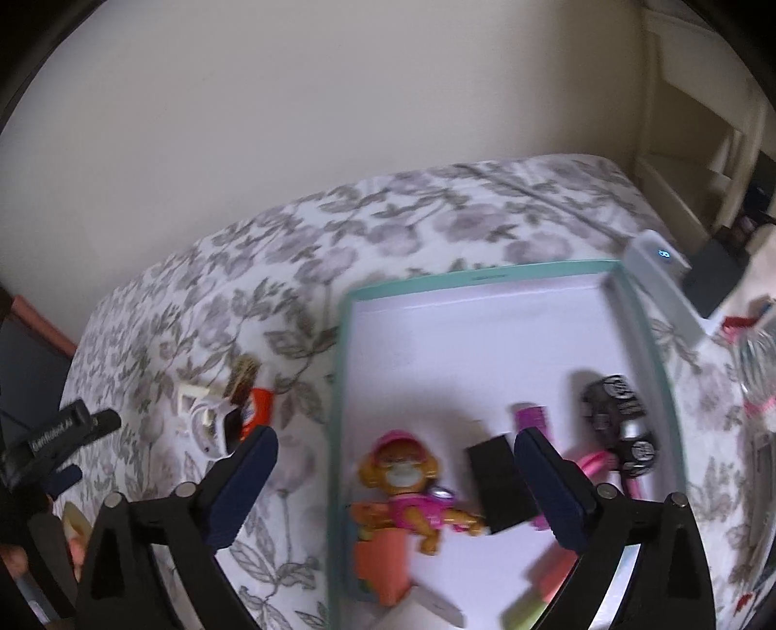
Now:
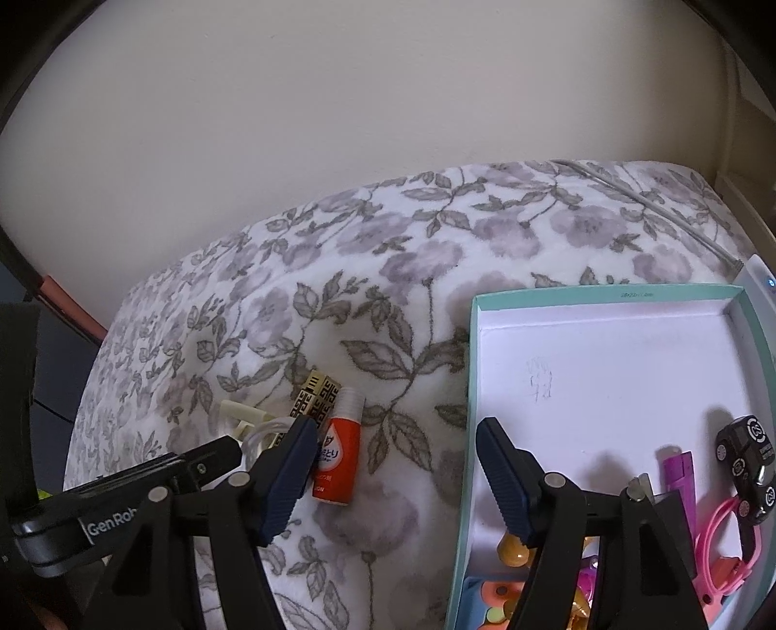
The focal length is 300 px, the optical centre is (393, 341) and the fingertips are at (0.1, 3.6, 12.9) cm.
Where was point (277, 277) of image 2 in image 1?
[220, 285]
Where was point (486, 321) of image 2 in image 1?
[359, 309]
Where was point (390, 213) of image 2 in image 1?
[307, 225]
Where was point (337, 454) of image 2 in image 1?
[253, 412]
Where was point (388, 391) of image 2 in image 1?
[294, 367]
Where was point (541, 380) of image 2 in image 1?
[404, 353]
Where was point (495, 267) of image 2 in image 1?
[380, 266]
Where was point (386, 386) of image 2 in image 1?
[293, 364]
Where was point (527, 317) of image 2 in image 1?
[394, 303]
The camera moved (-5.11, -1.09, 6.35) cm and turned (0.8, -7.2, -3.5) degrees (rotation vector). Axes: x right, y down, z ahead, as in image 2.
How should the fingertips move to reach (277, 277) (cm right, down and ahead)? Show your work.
In image 1: (220, 285)
Lens distortion: too large to triangulate
Depth by eye ~ 30.2 cm
Right of the camera ~ -12.6 cm
Down from the camera ~ -7.0 cm
Offset = (right, down, depth) - fingertips = (-12.6, -7.0, 30.2) - (0.1, 3.6, 12.9) = (-12.7, -10.6, 17.3) cm
Between the fingers? no
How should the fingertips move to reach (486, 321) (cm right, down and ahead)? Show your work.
In image 1: (359, 309)
Lens distortion: small
Without the rotation = (359, 309) rotated by (-0.8, 7.2, 3.5) degrees = (399, 313)
Disparity in x = 399 - 486 = -87 px
Pixels from centre = 399 - 393 = 6 px
Depth = (focal length * move right - pixels from centre * move ahead) / disparity = (300 * (-5.11) - 6 * 6.35) / (-87) = (-1533 - 38.1) / (-87) = -1571.1 / (-87) = 18.1 cm
Right of the camera ~ 5.8 cm
Down from the camera ~ -1.3 cm
Offset = (right, down, depth) - fingertips = (5.8, -1.3, 18.1) - (0.1, 3.6, 12.9) = (5.7, -4.9, 5.2) cm
Between the fingers? no
